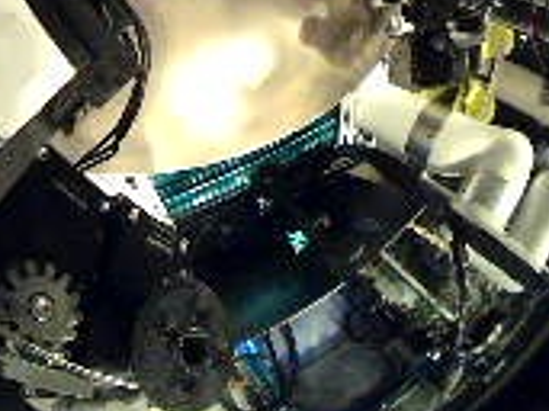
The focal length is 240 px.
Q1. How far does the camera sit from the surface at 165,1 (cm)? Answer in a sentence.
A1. Looking through the camera, the surface at 165,1 is about 10.8 cm away.

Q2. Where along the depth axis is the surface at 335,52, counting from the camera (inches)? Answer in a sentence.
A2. Along the camera's viewing axis, the surface at 335,52 is 9.3 in out.

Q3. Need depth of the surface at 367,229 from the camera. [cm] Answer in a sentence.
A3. From the viewpoint of this photo, the surface at 367,229 is 40.7 cm away.

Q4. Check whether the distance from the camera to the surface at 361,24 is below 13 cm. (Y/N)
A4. N.

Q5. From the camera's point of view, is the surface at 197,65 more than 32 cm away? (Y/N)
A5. N.

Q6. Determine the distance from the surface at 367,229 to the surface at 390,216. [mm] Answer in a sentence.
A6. The surface at 367,229 and the surface at 390,216 are 44 mm apart.

